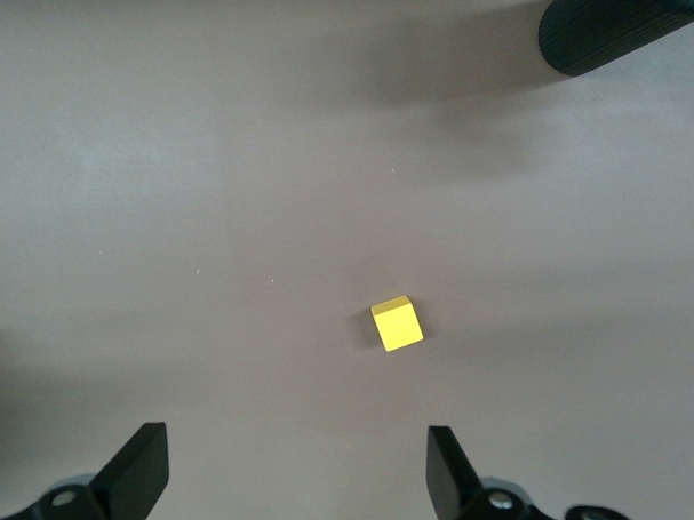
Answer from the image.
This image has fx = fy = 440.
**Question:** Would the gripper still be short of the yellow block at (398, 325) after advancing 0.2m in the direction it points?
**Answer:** yep

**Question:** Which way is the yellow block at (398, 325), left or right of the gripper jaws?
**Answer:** right

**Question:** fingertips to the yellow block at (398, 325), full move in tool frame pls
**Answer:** right by 0.097m, down by 0.045m, forward by 0.379m

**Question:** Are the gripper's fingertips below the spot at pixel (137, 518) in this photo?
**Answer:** nope

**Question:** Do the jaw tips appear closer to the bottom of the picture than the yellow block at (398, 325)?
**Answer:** yep

